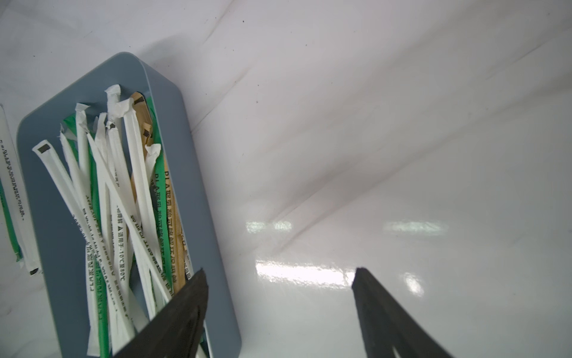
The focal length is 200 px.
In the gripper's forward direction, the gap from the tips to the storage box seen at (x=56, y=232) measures 3.7 inches.
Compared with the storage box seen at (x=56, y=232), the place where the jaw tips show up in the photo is lower.
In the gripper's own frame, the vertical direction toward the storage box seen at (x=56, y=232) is down.
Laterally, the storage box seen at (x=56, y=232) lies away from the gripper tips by 9.2 inches left.
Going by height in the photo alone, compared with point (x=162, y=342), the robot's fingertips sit higher.
